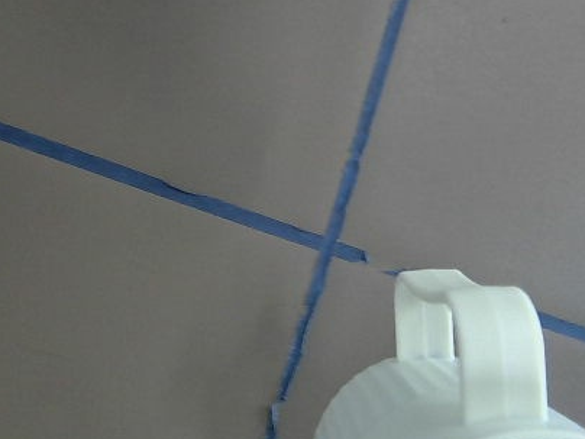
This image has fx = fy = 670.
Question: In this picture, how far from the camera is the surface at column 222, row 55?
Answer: Depth: 42.0 cm.

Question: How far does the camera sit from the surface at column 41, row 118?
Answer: About 39.5 cm.

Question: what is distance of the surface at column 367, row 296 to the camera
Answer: Estimated at 44.0 cm.

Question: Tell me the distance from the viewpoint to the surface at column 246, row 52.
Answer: Approximately 42.3 cm.

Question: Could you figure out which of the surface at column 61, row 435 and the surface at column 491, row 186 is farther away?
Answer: The surface at column 491, row 186 is deeper.

